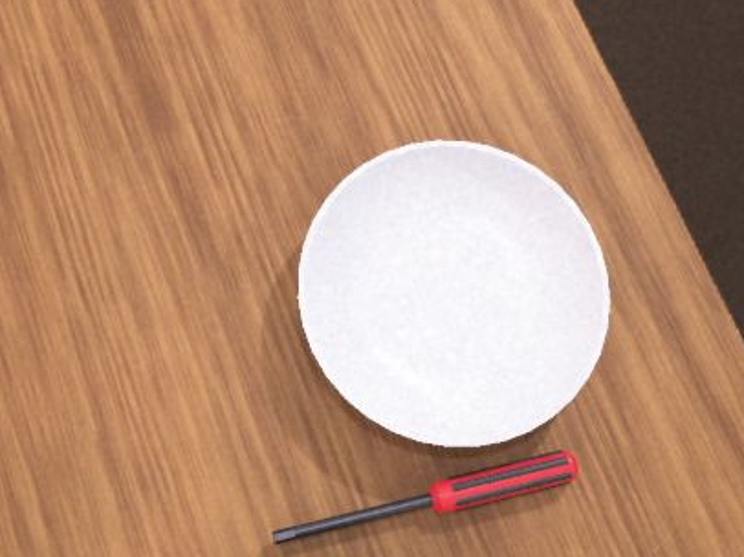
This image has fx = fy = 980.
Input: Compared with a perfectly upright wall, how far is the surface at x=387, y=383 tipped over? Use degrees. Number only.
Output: 58
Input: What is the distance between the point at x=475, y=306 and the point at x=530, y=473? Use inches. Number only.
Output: 3
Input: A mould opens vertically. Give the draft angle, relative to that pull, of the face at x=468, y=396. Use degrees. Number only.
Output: 62
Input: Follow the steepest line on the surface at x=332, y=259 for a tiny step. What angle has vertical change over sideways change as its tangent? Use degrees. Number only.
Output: 39
